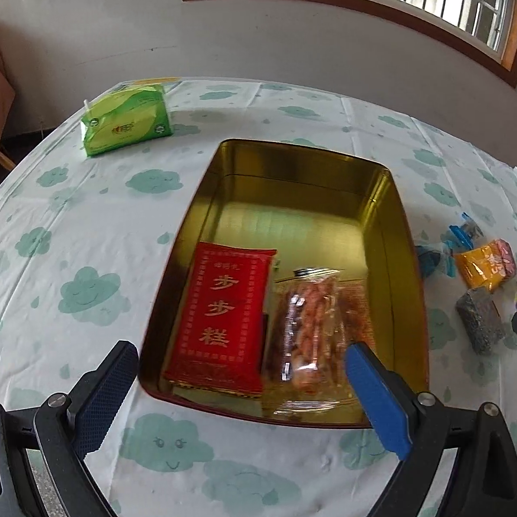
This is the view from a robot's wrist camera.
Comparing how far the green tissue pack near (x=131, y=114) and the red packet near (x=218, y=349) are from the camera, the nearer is the red packet.
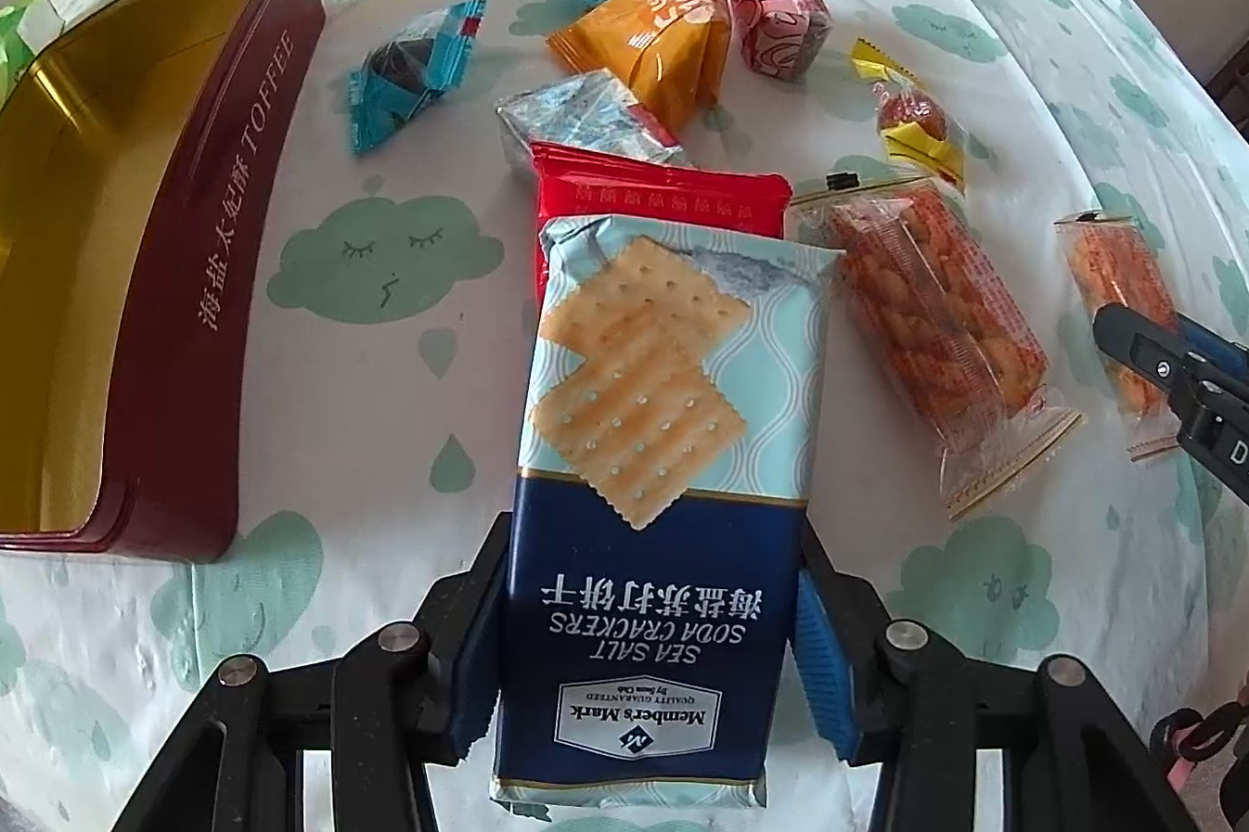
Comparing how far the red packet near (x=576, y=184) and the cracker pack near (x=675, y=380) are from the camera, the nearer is the cracker pack.
